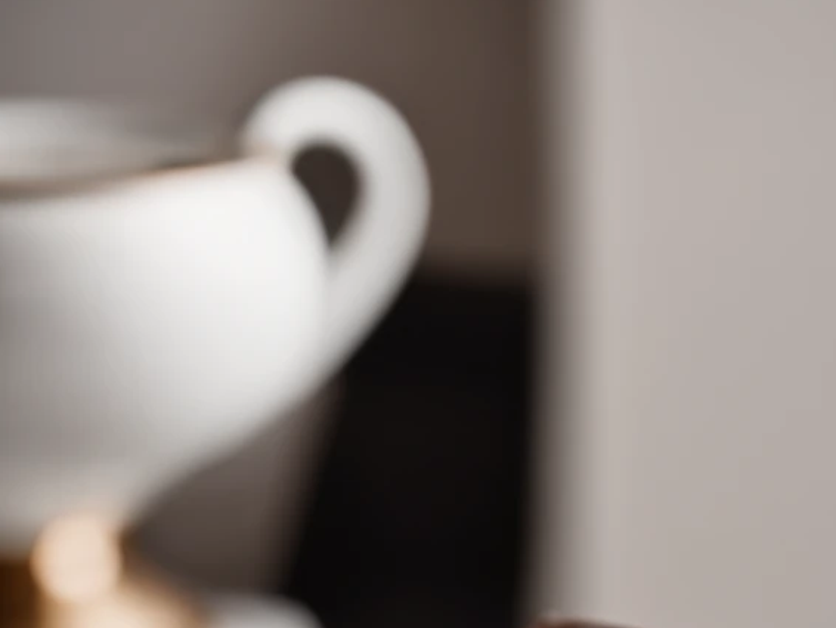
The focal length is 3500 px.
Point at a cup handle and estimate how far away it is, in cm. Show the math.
Pixel: (372, 206)
Edge pixels: (327, 77), (380, 314)
Apparent span = sqrt((380 - 327)^2 + (314 - 77)^2) = 243 px
Actual span ≈ 5.4 cm
Depth = focal length * actual span / apparent span = 3500 * 5.4 / 243 = 77.8 cm
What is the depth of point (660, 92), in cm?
88.6
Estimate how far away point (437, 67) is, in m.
0.898
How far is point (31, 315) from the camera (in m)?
0.704
